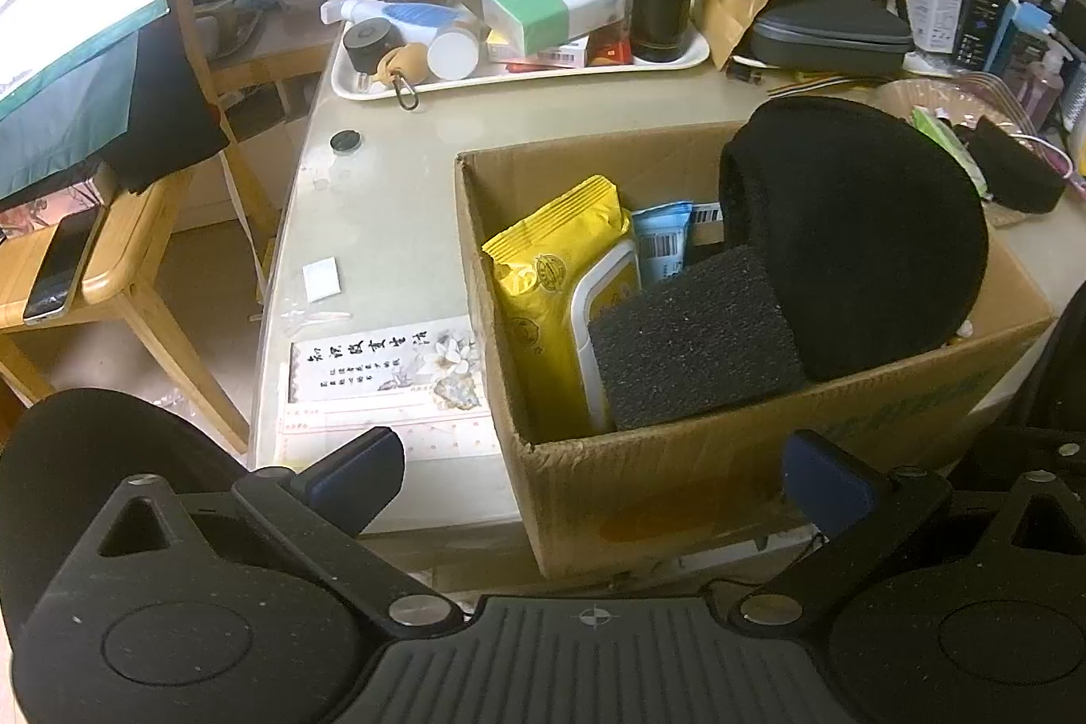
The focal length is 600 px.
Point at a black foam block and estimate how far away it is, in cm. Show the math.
Position in the image: (695, 341)
Opposite edges: (672, 276), (711, 413)
Size in the image = √((711 - 672)² + (413 - 276)²) = 142 px
Real size ≈ 4.4 cm
Depth = focal length · real size / size in the image = 600 · 4.4 / 142 = 18.6 cm
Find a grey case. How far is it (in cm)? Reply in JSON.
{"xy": [831, 33], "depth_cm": 58.2}
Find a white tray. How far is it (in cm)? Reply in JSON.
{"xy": [375, 89], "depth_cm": 58.8}
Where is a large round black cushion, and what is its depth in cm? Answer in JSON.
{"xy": [863, 229], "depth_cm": 23.2}
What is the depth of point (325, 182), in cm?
51.2
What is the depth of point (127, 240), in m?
0.483
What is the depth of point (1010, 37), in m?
0.592
